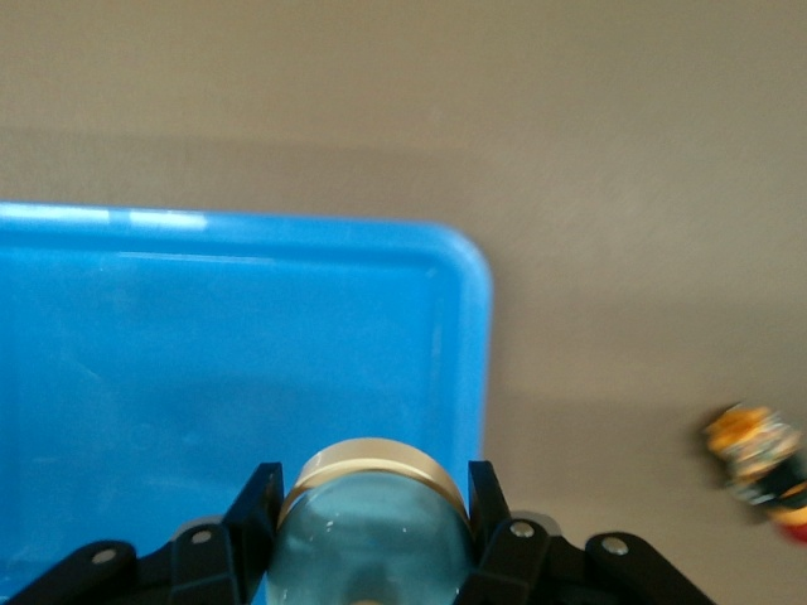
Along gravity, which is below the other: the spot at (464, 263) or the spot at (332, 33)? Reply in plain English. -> The spot at (332, 33) is lower.
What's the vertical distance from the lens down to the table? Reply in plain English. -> The camera is at 27.8 cm.
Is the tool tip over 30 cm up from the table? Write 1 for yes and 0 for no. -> 0.
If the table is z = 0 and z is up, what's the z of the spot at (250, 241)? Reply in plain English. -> Its height is 3.0 cm.
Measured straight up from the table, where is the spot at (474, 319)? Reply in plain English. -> Its height is 3.1 cm.
